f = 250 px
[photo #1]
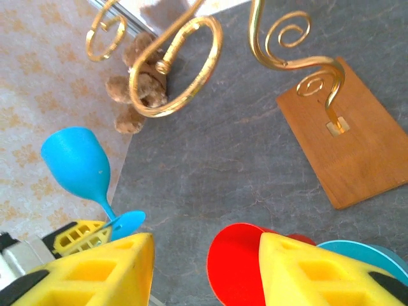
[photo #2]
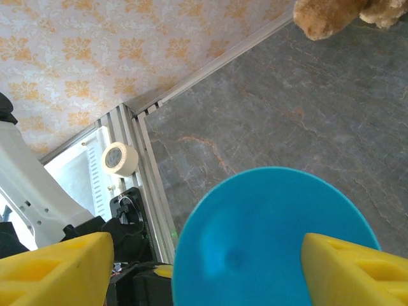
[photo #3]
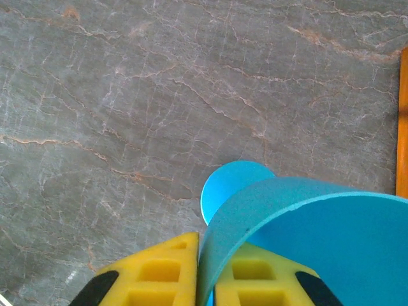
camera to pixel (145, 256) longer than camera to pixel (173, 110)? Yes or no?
No.
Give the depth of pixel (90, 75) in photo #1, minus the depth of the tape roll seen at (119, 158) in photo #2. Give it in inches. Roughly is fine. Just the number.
9
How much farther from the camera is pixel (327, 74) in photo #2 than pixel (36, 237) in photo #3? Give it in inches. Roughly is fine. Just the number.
6
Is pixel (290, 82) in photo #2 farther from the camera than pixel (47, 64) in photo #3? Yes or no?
Yes.
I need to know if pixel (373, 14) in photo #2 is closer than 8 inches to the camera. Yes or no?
No.
